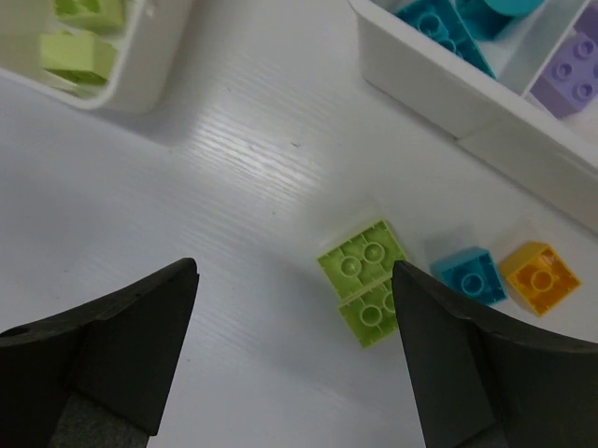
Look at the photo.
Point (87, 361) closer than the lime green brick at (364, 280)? Yes.
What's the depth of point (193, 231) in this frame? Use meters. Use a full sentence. The distance between the camera and point (193, 231) comes out to 0.241 m.
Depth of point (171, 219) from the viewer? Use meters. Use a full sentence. From where the picture was taken, point (171, 219) is about 0.241 m away.
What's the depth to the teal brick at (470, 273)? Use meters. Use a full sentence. The camera is separated from the teal brick at (470, 273) by 0.215 m.
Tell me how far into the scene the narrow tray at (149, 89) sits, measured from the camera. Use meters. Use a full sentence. The narrow tray at (149, 89) sits 0.215 m from the camera.
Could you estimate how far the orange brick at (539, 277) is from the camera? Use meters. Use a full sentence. From the lens, the orange brick at (539, 277) is about 0.217 m away.
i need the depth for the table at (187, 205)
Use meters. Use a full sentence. The table at (187, 205) is at a depth of 0.240 m.
